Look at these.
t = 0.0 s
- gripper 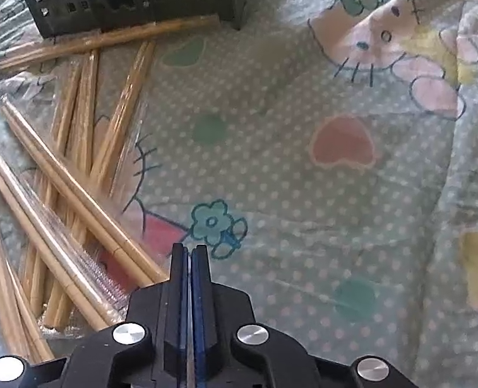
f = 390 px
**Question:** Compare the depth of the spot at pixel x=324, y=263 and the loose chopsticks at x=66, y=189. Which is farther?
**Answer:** the loose chopsticks at x=66, y=189

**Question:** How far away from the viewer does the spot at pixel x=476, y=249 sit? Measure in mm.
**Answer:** 135 millimeters

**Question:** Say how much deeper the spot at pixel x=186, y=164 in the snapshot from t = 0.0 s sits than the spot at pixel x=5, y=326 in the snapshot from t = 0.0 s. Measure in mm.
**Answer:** 42 millimeters

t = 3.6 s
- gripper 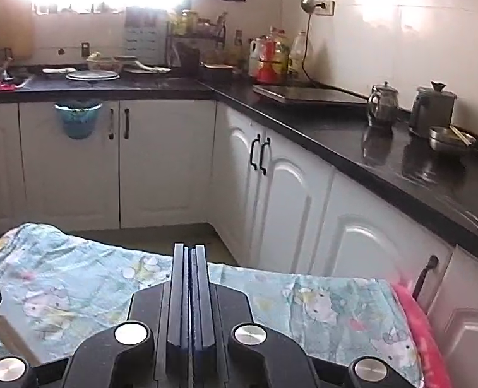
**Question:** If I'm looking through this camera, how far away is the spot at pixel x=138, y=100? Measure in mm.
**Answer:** 1468 millimeters

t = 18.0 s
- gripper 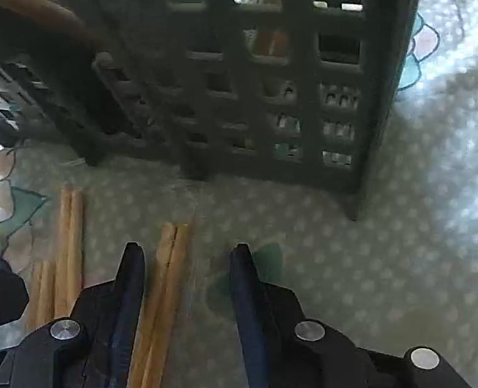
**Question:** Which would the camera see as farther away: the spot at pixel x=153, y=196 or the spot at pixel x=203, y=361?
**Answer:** the spot at pixel x=153, y=196

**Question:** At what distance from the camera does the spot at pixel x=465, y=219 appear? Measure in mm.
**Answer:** 113 millimeters

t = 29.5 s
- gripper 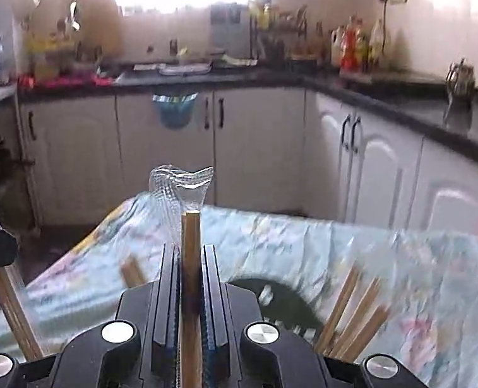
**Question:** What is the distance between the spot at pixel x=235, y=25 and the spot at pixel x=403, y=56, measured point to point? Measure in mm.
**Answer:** 915 millimeters

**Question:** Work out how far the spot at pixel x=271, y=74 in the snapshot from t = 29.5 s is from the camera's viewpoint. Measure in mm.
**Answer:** 1691 millimeters

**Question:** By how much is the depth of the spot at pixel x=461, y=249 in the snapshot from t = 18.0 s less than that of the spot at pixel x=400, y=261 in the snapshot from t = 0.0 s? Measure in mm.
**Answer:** 29 millimeters

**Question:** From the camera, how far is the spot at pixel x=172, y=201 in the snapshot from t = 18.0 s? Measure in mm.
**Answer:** 137 millimeters

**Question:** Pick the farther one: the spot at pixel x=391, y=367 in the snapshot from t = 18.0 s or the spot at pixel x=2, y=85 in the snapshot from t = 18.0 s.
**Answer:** the spot at pixel x=2, y=85 in the snapshot from t = 18.0 s

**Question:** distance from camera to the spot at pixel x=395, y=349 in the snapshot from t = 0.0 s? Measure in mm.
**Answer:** 121 millimeters

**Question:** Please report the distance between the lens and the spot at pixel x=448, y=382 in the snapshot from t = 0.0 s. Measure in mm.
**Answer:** 110 millimeters

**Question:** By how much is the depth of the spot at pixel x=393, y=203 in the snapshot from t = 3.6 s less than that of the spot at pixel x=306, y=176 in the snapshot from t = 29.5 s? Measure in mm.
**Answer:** 1040 millimeters

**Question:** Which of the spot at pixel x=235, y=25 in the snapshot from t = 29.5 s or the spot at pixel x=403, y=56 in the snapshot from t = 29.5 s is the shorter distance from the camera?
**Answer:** the spot at pixel x=403, y=56 in the snapshot from t = 29.5 s

